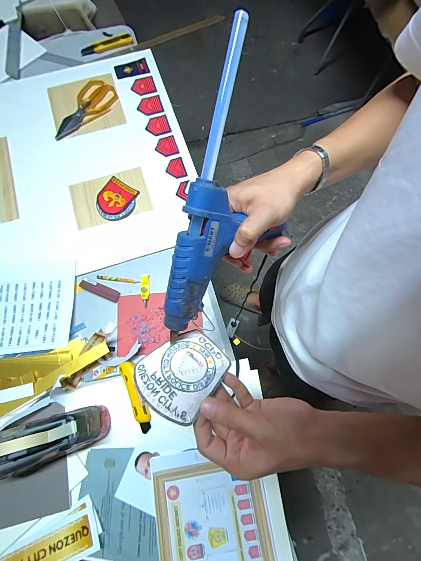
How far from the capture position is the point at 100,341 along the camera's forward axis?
574mm

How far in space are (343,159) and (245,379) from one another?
0.459m

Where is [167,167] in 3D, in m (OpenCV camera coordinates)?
(-0.116, -0.307, 0.732)

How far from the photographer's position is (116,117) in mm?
781

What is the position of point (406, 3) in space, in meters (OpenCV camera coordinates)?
(0.690, -0.979, 0.954)

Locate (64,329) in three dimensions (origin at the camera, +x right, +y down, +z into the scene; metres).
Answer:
(-0.332, 0.111, 0.614)

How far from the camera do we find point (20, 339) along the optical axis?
60.9cm

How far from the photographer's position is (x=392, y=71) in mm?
1595

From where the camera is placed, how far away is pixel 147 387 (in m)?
0.265

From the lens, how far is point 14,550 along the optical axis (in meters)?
0.501

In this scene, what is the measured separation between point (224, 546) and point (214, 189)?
628 millimetres

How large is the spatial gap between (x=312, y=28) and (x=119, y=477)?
2.654m

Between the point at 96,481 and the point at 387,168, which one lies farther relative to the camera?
the point at 96,481

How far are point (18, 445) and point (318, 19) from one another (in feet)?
8.756

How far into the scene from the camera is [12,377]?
56.5 centimetres

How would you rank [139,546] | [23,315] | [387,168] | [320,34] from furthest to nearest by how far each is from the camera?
[320,34], [23,315], [139,546], [387,168]

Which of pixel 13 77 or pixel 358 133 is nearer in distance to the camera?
pixel 358 133

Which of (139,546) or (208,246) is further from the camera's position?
(139,546)

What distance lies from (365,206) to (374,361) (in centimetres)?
16.1

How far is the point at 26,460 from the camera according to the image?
462mm

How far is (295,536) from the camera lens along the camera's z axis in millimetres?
1077

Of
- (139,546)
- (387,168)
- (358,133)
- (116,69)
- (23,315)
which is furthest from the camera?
(116,69)

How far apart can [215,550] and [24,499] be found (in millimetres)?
376
